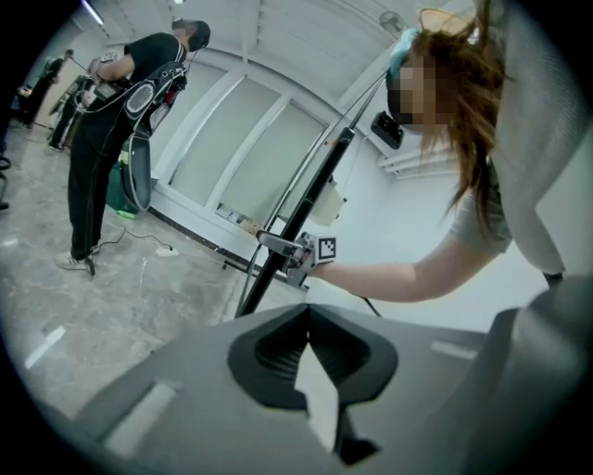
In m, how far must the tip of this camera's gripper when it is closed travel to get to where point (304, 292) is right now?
2.040

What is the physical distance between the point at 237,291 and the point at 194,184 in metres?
1.525

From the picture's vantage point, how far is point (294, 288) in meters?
1.966

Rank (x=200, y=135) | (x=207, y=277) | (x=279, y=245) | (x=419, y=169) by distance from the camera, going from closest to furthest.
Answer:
(x=279, y=245), (x=207, y=277), (x=200, y=135), (x=419, y=169)

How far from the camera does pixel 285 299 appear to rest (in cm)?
155.6

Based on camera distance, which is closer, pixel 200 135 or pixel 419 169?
pixel 200 135

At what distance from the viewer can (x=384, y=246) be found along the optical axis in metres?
1.795

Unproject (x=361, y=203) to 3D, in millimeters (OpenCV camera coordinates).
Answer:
(950, -519, 2079)

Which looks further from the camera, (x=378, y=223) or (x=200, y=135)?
(x=378, y=223)

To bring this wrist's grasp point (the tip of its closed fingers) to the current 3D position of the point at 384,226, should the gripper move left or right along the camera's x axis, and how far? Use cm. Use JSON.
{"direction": "right", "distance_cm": 125.3}

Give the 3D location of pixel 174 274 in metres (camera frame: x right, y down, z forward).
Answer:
(-1.009, 0.300, 0.864)

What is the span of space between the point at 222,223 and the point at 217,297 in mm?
1000

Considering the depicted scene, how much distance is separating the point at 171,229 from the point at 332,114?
2.773m

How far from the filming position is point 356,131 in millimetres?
1882

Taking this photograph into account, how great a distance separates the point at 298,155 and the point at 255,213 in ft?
3.383

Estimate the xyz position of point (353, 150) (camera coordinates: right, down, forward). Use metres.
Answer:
(0.814, -1.349, 1.924)

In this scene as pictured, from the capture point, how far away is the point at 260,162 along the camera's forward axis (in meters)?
1.720

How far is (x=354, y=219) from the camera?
2079mm

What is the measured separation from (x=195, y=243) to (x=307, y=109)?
8.206 feet

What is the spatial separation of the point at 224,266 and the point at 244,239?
429 mm

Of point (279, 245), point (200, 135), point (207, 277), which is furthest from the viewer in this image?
point (200, 135)

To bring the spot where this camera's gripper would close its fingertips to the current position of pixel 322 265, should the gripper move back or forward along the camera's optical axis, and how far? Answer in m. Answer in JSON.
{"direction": "forward", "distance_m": 0.237}

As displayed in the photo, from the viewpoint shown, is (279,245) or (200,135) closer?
(279,245)

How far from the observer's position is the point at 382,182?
214.5 centimetres

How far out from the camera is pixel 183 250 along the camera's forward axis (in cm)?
123.2

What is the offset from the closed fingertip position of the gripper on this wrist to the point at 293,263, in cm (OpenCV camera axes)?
(-2.9, 1.3, 23.6)

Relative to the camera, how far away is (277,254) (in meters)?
0.349
